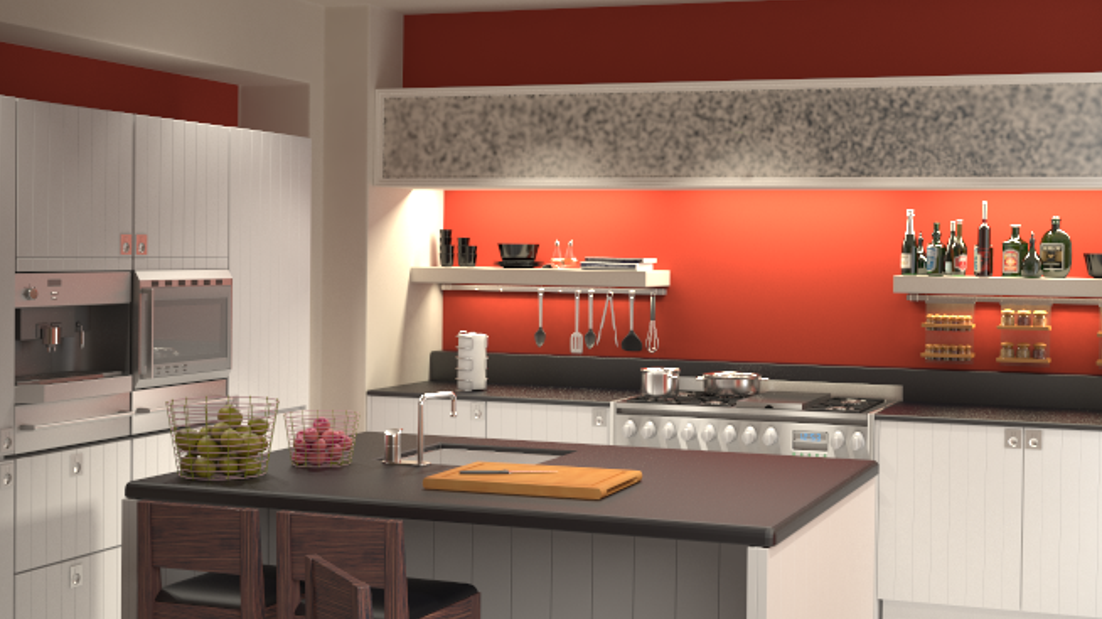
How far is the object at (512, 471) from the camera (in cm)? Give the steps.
Edge pixels: (458, 470), (553, 471)
True span ≈ 29.3 cm
Span in pixels = sqrt((553 - 458)^2 + (471 - 470)^2) = 95 px
Focal length ≈ 1490 px
Distance from the camera = focal length * true span / span in pixels = 1490 * 29.3 / 95 = 459.5 cm
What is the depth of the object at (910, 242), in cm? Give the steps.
Edge pixels: (911, 209), (908, 275)
True span ≈ 32.6 cm
Span in pixels = sqrt((911 - 908)^2 + (275 - 209)^2) = 66 px
Distance from the camera = focal length * true span / span in pixels = 1490 * 32.6 / 66 = 736.0 cm
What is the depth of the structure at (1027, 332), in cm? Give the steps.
Edge pixels: (1024, 299), (1024, 365)
True span ≈ 33.0 cm
Span in pixels = 365 - 299 = 66 px
Distance from the camera = focal length * true span / span in pixels = 1490 * 33.0 / 66 = 745.0 cm
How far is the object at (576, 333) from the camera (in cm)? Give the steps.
Edge pixels: (577, 289), (576, 354)
True span ≈ 35.6 cm
Span in pixels = sqrt((577 - 576)^2 + (354 - 289)^2) = 65 px
Distance from the camera = focal length * true span / span in pixels = 1490 * 35.6 / 65 = 816.1 cm
